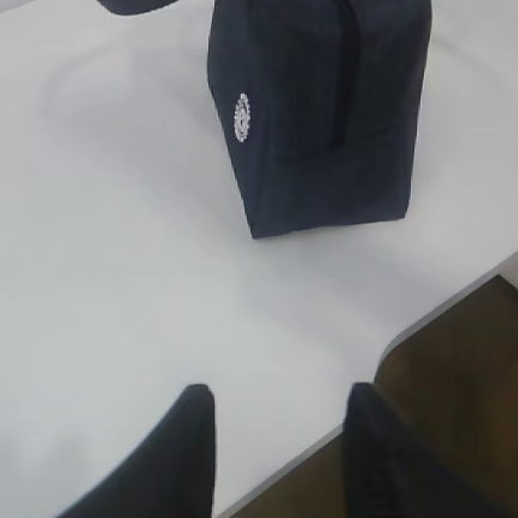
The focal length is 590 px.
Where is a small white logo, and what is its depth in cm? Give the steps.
Position in the image: (241, 123)
Endpoints: (242, 93), (242, 142)
Apparent size = 142 - 93 = 49 px
True size ≈ 3.3 cm
Depth = focal length · true size / apparent size = 590 · 3.3 / 49 = 39.7 cm
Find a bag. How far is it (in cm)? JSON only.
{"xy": [317, 78], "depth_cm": 34.5}
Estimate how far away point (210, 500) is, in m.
0.113
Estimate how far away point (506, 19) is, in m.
0.632
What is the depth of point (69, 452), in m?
0.350
